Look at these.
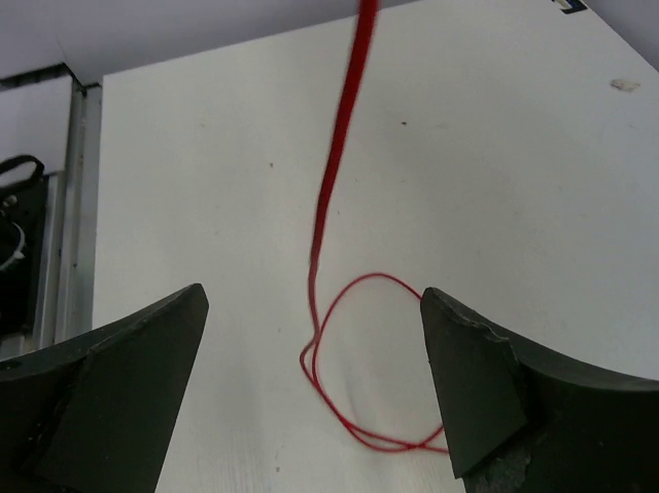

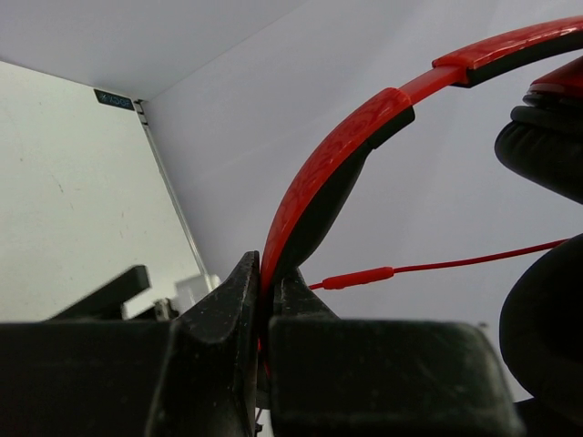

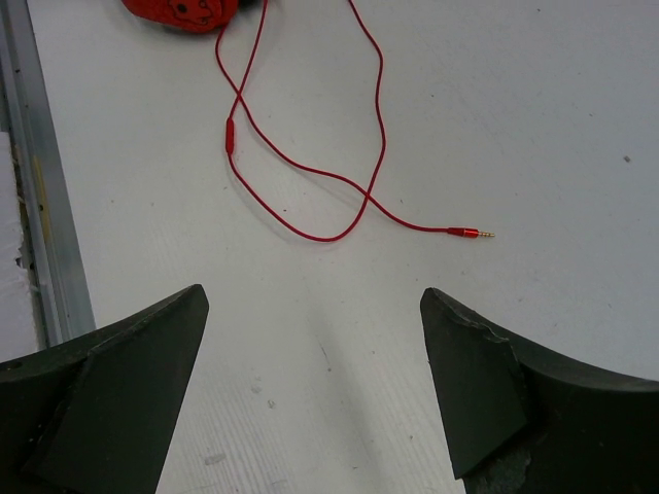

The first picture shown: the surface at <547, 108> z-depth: 47.4 cm
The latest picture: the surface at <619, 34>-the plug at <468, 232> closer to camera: The plug at <468, 232>
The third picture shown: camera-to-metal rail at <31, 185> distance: 37.1 cm
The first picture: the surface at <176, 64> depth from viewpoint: 58.5 cm
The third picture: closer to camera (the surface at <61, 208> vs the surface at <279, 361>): The surface at <279, 361>
